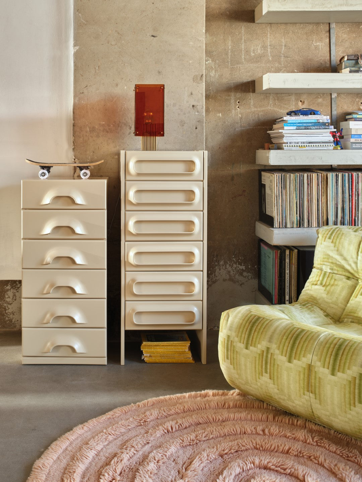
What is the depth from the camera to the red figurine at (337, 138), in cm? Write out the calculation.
Edges: (341, 128), (341, 149)
True span across the line of sight: about 11.8 cm
Apparent span = 149 - 128 = 21 px
Focal length: about 490 px
Depth = focal length * true span / apparent span = 490 * 11.8 / 21 = 275.3 cm
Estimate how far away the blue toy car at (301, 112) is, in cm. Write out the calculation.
Edges: (286, 112), (320, 112)
True span across the line of sight: about 19.0 cm
Apparent span = 320 - 286 = 34 px
Depth = focal length * true span / apparent span = 490 * 19.0 / 34 = 273.8 cm
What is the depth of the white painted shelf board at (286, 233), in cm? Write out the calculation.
Edges: (255, 231), (317, 239)
True span across the line of sight: about 34.5 cm
Apparent span = sqrt((317 - 255)^2 + (239 - 231)^2) = 63 px
Depth = focal length * true span / apparent span = 490 * 34.5 / 63 = 268.3 cm
